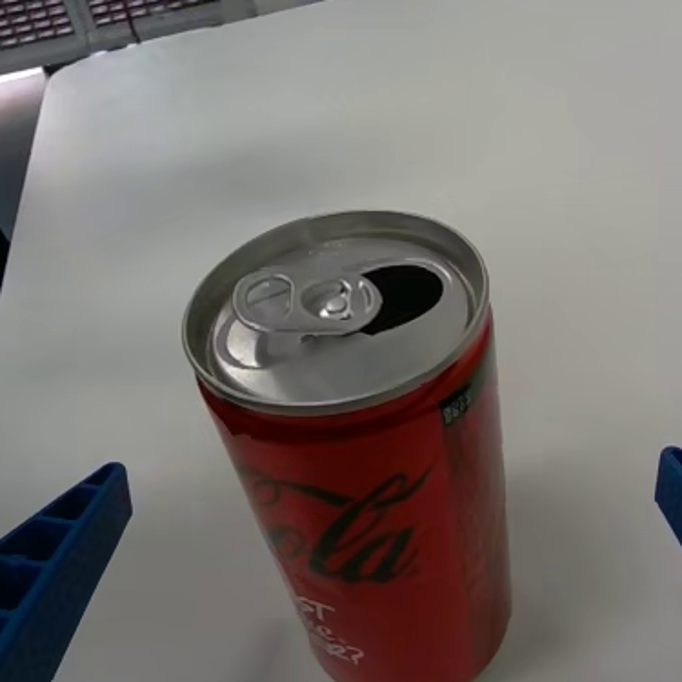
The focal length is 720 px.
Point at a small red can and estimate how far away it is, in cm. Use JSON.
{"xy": [371, 488], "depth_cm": 11.1}
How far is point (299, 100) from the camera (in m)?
0.464
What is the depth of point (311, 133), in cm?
42.2
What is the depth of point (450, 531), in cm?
12.5
